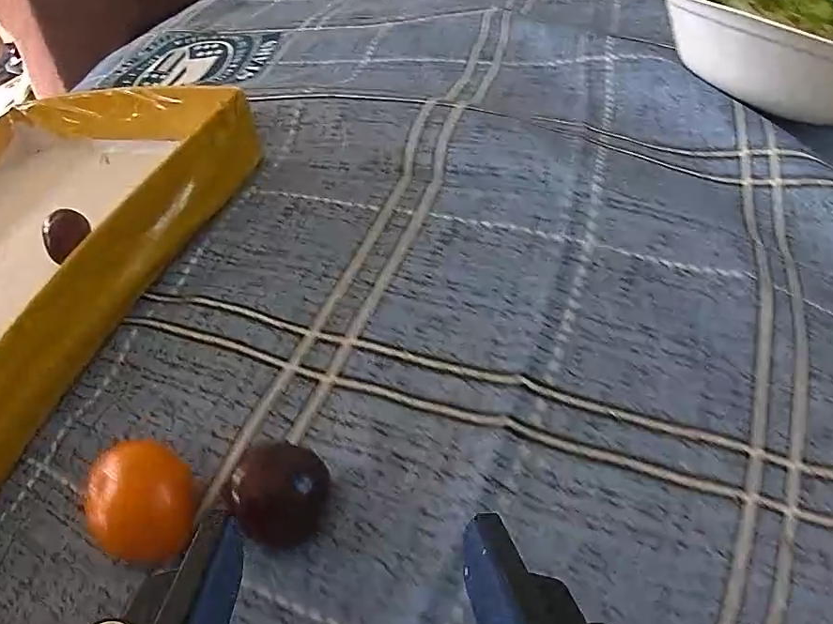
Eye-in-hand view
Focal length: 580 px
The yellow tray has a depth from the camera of 8 inches.
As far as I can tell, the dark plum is 6 inches from the camera.
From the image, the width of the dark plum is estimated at 1 inch.
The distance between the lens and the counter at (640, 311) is 7 inches.
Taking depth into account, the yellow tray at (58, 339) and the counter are 8 inches apart.
